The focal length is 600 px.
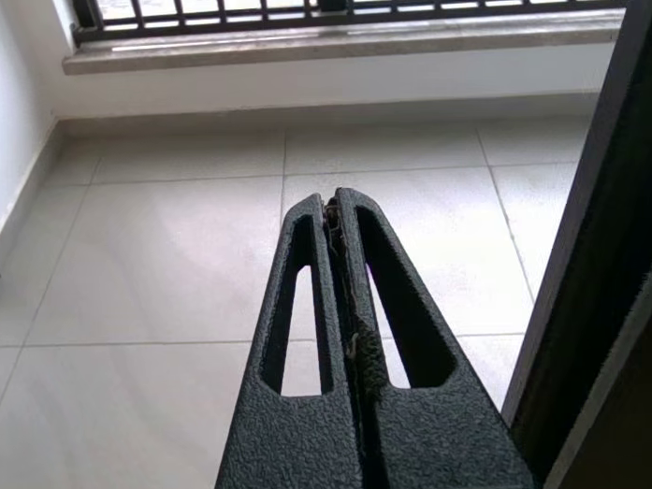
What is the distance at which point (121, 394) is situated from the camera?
1.265 m

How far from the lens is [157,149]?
5.819 ft

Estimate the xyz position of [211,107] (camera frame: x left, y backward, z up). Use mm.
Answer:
(349, -1793, 411)

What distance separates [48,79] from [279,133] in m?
0.689

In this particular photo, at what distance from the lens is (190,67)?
5.530ft

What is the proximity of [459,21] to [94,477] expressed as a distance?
146.7 centimetres

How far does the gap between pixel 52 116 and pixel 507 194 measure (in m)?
1.338

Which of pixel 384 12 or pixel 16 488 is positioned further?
pixel 384 12

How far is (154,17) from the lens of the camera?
1710 millimetres

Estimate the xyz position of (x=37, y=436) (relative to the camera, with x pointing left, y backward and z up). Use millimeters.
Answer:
(593, -1206, -393)

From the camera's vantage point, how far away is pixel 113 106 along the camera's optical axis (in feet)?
5.807

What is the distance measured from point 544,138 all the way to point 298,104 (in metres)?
0.724

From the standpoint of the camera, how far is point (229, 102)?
178.0cm

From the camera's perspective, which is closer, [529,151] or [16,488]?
[16,488]

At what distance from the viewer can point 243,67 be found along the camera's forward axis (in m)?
1.696

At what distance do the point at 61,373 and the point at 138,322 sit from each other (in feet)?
0.654

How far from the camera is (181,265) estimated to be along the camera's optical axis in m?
1.494

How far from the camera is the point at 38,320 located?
1387 millimetres

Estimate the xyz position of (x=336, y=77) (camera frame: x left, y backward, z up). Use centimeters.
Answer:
(-2.4, -173.3, 48.1)

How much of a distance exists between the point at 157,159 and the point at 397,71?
29.02 inches

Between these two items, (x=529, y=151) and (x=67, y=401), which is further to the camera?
(x=529, y=151)
